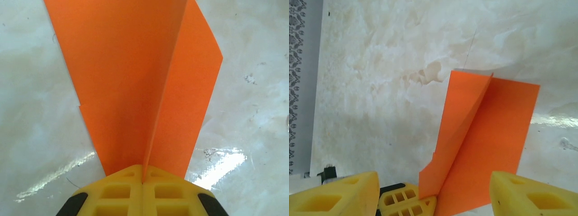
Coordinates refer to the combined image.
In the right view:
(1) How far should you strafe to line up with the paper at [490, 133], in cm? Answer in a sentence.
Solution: Lining my fingers up with the paper at [490, 133] takes a sideways move of 5.3 cm to the right.
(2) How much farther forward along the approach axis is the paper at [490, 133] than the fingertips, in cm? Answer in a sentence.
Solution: For the fingertips to be even with the paper at [490, 133], the arm must advance 8.9 cm.
